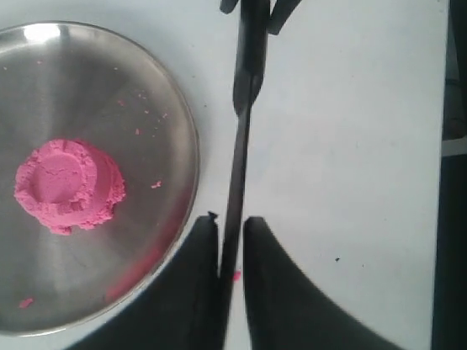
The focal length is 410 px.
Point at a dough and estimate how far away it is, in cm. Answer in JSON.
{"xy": [66, 183], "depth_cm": 32.2}
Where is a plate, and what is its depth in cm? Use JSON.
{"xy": [7, 78], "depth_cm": 38.3}
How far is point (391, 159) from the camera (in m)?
0.364
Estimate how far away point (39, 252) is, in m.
0.337
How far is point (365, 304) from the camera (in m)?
0.074
